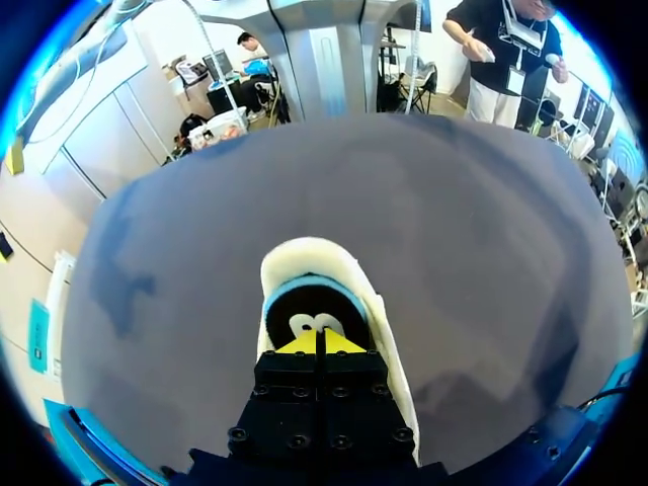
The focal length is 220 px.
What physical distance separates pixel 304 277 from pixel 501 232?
0.265 meters

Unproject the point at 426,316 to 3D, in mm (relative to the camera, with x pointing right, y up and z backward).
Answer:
(99, -64, -178)

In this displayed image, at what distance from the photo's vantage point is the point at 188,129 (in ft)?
5.907

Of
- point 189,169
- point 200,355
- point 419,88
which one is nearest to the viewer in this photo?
point 200,355

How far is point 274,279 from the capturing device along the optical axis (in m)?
0.098

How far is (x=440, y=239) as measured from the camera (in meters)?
0.214

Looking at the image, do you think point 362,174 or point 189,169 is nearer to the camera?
point 362,174

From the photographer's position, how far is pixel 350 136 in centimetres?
33.0

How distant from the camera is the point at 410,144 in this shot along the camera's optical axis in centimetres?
30.3

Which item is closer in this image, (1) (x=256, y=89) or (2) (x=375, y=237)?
(2) (x=375, y=237)

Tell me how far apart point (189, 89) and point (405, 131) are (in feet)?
9.266

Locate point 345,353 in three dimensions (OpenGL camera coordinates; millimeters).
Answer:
(10, -44, -82)

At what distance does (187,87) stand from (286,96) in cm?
231.1

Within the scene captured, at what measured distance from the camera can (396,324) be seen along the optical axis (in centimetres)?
18.0

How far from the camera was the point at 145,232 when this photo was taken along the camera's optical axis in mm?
303

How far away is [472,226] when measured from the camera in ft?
0.706

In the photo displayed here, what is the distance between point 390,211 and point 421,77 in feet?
6.626

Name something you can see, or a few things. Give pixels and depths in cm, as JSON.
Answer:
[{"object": "black insole", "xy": [303, 303], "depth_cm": 10.0}]
